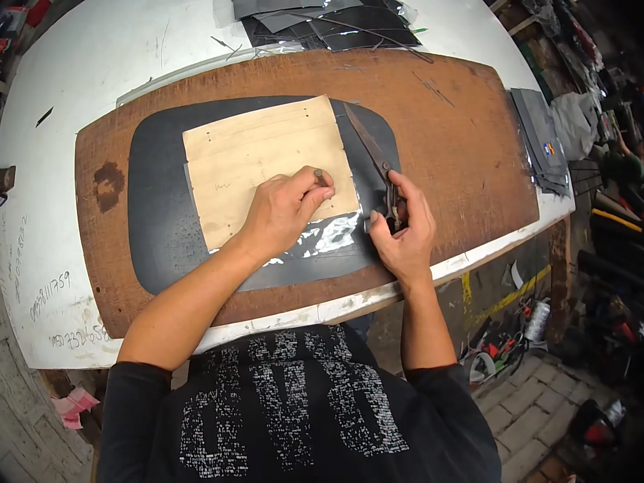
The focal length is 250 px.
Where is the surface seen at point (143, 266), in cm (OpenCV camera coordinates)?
(-26.0, 3.6, 29.4)

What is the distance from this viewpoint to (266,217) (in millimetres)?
260

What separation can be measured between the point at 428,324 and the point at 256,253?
259 millimetres

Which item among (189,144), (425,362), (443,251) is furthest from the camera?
(443,251)

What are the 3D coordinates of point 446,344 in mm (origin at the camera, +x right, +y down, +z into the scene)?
(197, 158, 328)

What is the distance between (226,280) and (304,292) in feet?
0.386

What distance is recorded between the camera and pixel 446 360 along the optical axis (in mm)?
324

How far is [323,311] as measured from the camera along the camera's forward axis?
0.369 meters

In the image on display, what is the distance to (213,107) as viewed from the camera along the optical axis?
302mm

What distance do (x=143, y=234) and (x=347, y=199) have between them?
0.301 m

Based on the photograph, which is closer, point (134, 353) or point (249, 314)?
point (134, 353)

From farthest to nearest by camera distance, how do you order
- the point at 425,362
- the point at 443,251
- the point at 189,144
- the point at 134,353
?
the point at 443,251
the point at 425,362
the point at 189,144
the point at 134,353

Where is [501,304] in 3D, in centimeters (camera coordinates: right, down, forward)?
(125.9, 42.3, 135.6)

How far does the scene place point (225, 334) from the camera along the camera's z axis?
34.3 cm

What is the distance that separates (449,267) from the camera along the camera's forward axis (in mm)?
403

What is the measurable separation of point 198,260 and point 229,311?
0.275 ft

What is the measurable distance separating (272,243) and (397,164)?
0.734ft

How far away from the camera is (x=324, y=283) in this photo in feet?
1.135

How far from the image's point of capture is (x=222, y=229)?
1.026ft

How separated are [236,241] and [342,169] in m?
0.169

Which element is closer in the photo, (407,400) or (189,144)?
(407,400)

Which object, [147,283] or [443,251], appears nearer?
[147,283]

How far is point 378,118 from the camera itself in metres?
0.346
